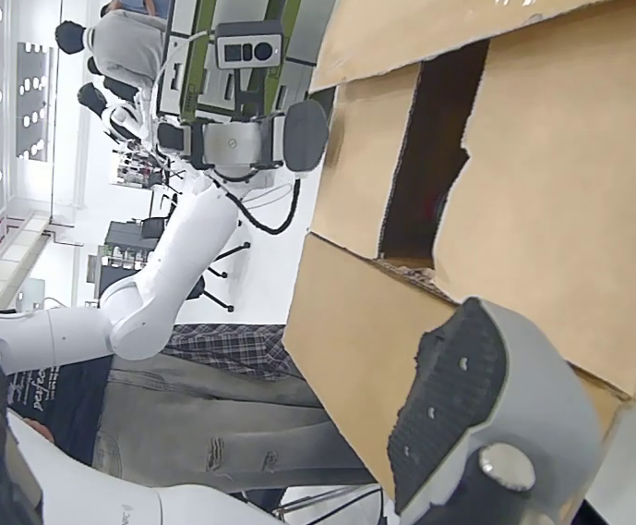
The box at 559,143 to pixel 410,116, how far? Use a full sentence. A string stretched from the box at 559,143 to pixel 410,116 would measure 0.12 metres.
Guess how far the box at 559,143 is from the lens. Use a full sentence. Looking through the camera, the box at 559,143 is about 0.20 metres away.
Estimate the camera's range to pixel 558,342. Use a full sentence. From the lens, pixel 558,342 is about 0.18 metres away.
